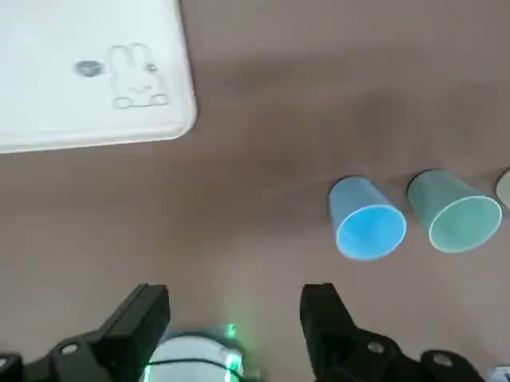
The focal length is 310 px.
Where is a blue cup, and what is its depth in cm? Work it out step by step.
Pixel: (369, 226)
Edge pixels: (330, 191), (390, 252)
Span in the image = √((390 − 330)² + (252 − 191)²) = 86 px
True span ≈ 10.0 cm
Depth = focal length × true span / span in the image = 310 × 10.0 / 86 = 36.0 cm
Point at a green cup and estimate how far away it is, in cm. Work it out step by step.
Pixel: (459, 218)
Edge pixels: (432, 242), (466, 184)
Span in the image = √((466 − 432)² + (242 − 184)²) = 67 px
True span ≈ 7.5 cm
Depth = focal length × true span / span in the image = 310 × 7.5 / 67 = 34.7 cm
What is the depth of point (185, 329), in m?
0.544
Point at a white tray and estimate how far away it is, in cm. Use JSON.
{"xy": [94, 73], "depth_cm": 31.7}
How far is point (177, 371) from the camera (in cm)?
52.5
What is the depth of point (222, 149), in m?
0.368
